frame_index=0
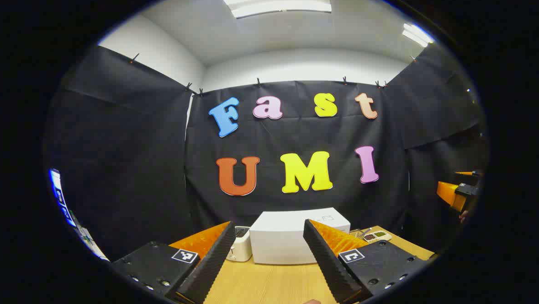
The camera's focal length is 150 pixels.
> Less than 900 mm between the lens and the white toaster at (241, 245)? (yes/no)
yes
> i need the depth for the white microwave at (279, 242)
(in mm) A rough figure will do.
450 mm
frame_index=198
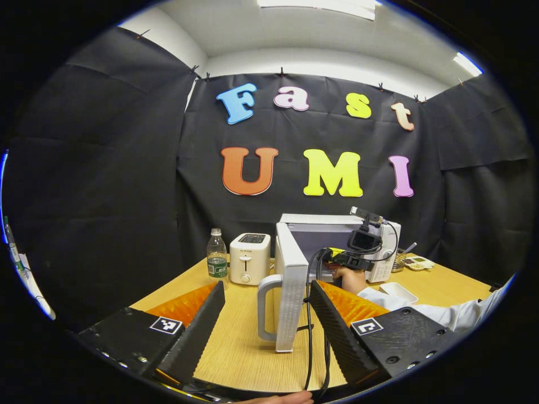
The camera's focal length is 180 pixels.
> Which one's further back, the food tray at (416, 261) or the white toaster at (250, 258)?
the food tray
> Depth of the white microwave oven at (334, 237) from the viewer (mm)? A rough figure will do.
516 mm
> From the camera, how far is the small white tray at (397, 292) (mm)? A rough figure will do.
360 mm
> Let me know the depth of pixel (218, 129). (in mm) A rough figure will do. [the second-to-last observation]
1054 mm
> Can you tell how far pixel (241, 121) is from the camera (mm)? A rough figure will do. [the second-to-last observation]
1053 mm
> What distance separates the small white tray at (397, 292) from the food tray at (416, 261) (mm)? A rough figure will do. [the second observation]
396 mm
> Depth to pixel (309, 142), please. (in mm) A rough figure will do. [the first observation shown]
972 mm
